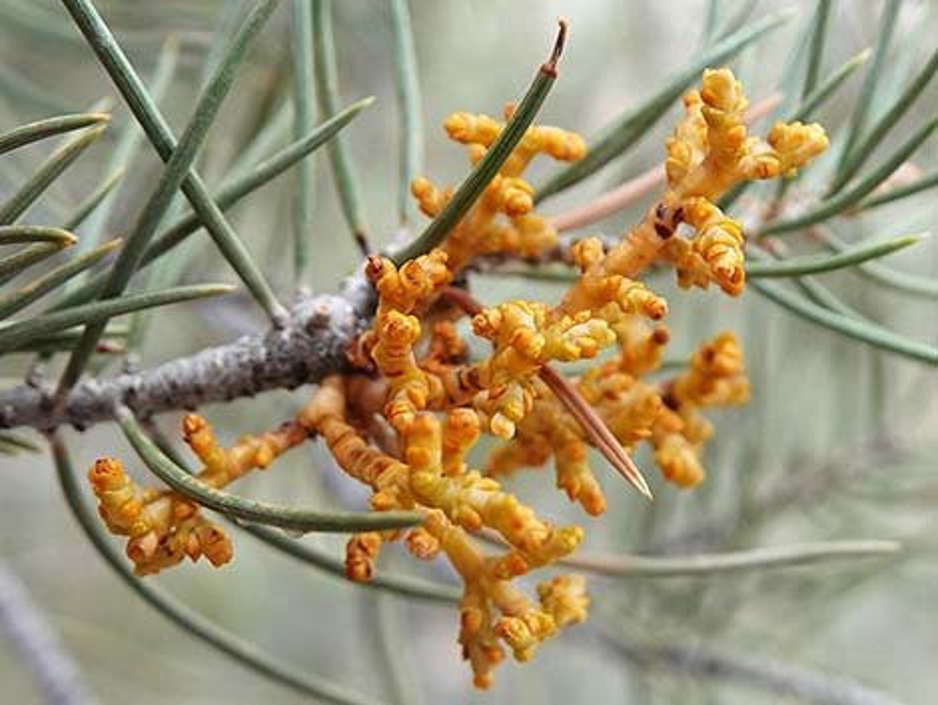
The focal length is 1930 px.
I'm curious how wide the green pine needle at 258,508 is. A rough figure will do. 1 millimetre
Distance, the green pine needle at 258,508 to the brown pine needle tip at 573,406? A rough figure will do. 28 millimetres
